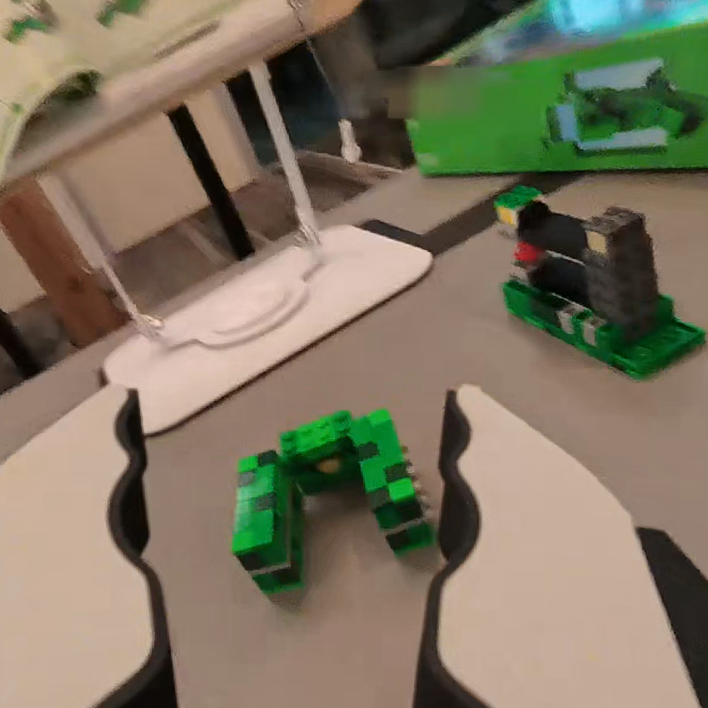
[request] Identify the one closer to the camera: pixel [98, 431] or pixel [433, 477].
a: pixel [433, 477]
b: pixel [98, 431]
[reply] b
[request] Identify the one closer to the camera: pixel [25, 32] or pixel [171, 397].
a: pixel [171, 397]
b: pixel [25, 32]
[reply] b
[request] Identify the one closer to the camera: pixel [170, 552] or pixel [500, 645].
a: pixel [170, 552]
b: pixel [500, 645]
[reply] b
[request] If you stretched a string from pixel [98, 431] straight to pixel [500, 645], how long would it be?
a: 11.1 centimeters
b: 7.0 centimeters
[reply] b
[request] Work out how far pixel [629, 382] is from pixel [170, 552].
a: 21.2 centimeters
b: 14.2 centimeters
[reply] a
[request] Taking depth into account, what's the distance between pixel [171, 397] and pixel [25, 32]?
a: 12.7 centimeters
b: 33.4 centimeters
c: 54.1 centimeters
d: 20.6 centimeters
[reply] d
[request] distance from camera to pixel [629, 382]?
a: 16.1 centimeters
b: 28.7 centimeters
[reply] b
